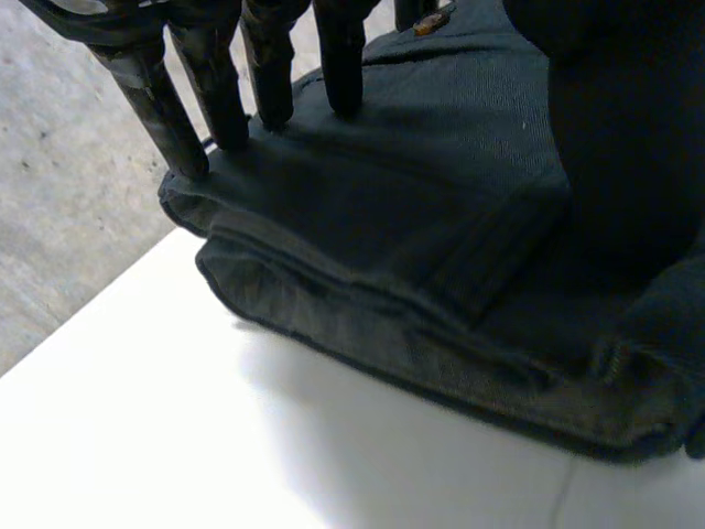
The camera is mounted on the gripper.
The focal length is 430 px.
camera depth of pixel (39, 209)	472 mm
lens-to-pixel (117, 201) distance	524 mm
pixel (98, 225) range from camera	510 mm
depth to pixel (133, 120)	537 mm
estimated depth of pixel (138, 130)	540 mm
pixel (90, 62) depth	506 mm
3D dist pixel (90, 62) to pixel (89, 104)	50 mm
